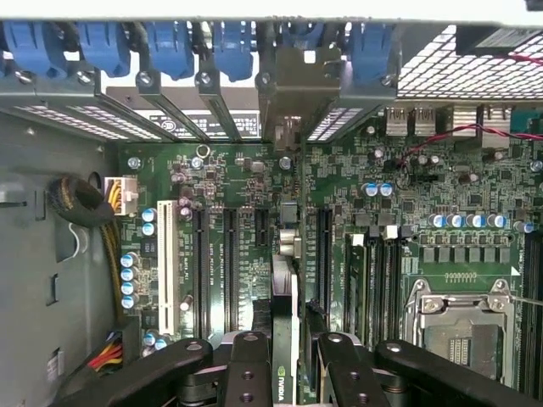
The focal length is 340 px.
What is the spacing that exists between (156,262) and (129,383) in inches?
5.85

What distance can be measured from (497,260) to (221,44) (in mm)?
226

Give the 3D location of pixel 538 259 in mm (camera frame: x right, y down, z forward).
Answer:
(182, 35, 225)

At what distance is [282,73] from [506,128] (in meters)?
0.157

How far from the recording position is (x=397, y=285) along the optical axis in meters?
0.223

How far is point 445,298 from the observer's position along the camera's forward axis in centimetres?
22.2

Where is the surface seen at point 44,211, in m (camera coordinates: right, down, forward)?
(-0.108, 0.002, 0.158)

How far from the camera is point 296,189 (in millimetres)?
222

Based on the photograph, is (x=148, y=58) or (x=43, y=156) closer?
(x=148, y=58)

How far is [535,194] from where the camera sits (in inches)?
8.86

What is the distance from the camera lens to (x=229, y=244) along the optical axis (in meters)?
0.222

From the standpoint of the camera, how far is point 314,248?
22.3 cm

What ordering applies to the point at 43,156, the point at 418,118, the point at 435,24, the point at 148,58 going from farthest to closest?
the point at 418,118 > the point at 43,156 > the point at 148,58 > the point at 435,24

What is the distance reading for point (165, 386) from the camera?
0.086 m

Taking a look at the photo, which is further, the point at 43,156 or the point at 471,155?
the point at 471,155

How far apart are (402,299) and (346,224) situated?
0.212ft

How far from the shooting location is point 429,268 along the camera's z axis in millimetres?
225
